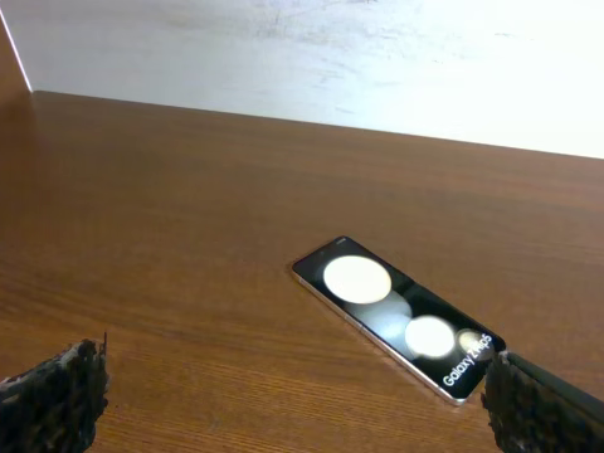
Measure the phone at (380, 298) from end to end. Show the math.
Actual size ≈ 16.7 cm
Edges: (316, 250), (483, 376)
Size in the image = √((483 − 316)² + (376 − 250)²) = 209 px
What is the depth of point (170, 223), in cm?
40.4
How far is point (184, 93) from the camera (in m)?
0.62
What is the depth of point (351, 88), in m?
0.58
